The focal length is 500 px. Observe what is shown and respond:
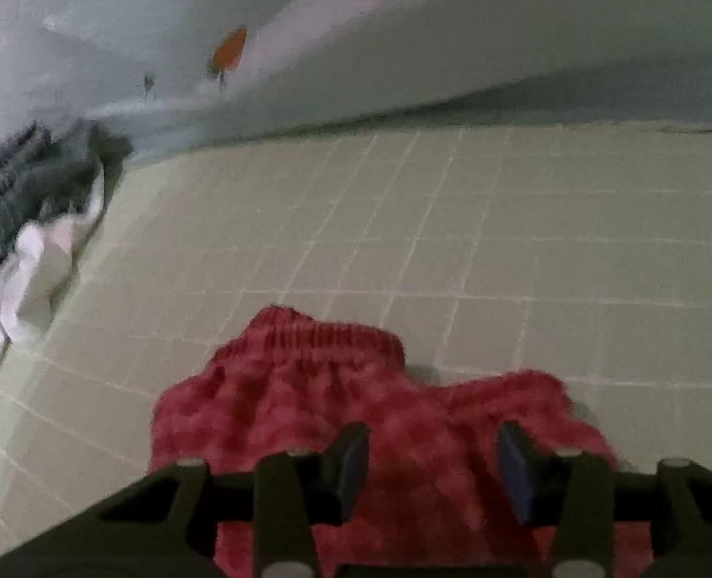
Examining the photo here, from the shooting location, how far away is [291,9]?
0.34 m

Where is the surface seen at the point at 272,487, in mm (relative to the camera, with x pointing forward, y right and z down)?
(80, -15, 34)

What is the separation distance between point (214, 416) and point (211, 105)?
37.7 cm

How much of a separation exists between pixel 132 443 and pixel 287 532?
253mm

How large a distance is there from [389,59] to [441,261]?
0.605 ft

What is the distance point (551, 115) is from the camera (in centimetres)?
34.2

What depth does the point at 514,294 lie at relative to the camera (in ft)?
0.80

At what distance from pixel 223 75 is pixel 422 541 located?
0.42 metres

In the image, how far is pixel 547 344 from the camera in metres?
0.22

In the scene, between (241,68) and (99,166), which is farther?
(99,166)

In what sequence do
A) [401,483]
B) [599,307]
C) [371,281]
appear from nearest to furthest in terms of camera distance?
[401,483], [599,307], [371,281]

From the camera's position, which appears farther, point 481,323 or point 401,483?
point 481,323

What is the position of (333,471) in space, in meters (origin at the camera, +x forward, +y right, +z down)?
(0.097, -0.005, 0.037)

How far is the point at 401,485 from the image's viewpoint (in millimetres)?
140

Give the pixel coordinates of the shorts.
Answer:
(320, 386)

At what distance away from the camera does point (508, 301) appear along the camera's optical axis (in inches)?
9.54

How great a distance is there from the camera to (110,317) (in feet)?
1.24

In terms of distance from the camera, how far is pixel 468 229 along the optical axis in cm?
28.9
